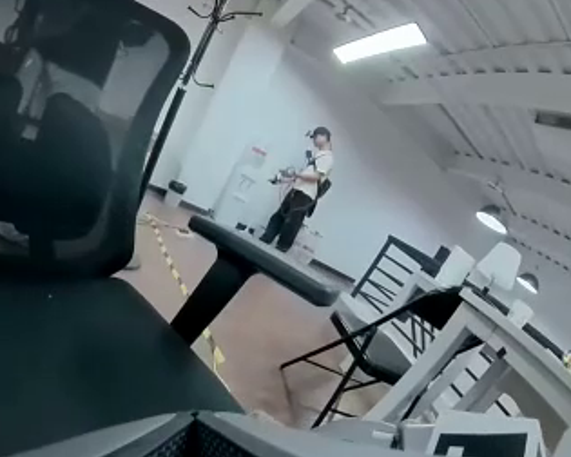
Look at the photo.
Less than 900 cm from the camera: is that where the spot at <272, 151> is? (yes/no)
yes
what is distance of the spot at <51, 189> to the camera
33.1 cm from the camera.
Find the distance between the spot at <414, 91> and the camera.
I'd estimate 378.6 cm.
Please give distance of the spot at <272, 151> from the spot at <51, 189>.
I get 361.3 cm.
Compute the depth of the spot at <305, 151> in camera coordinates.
401.5 cm from the camera.
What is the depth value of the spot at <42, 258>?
Estimated at 33.3 cm.
